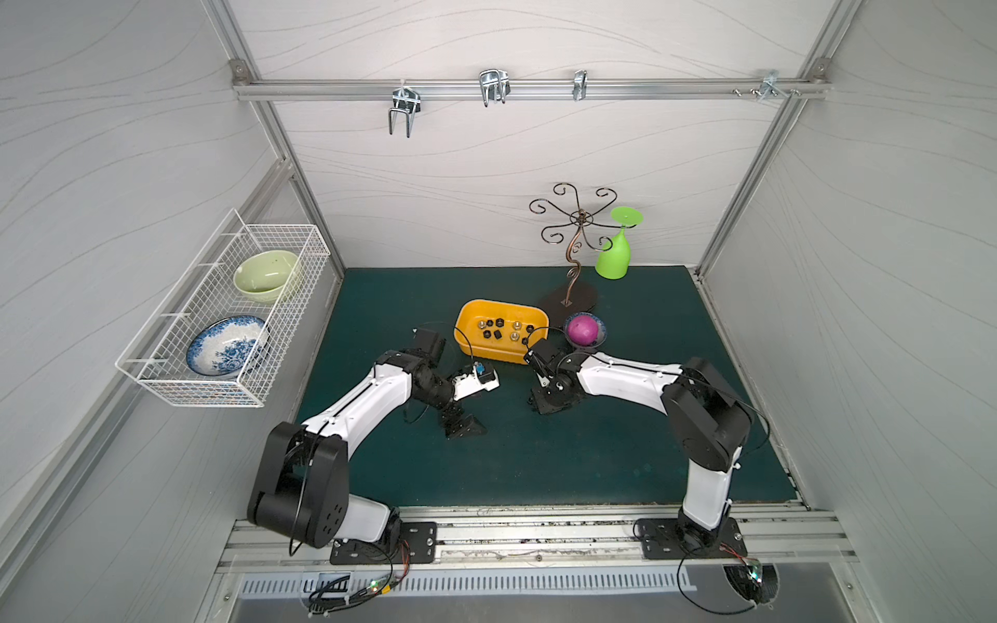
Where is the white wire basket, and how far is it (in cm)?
(216, 339), 64.4 cm
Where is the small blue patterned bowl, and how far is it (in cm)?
(584, 329), 100.1 cm
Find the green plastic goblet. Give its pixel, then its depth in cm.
(611, 263), 95.7 cm
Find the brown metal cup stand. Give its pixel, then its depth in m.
(582, 220), 0.903 m
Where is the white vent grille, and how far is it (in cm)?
(550, 582), 71.5 cm
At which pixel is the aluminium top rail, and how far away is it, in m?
(244, 87), 0.779 m
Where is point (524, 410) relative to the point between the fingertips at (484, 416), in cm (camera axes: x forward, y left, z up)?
11.6, -9.1, -2.1
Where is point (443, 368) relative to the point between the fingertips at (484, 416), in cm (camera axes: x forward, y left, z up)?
-7.3, 7.7, 11.4
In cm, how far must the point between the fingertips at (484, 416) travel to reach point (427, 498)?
21.1
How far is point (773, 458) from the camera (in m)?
0.877
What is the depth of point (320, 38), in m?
0.764
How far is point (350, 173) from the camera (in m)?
1.002
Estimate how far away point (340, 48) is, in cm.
77.3
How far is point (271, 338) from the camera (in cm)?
62.7
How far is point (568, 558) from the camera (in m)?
0.743
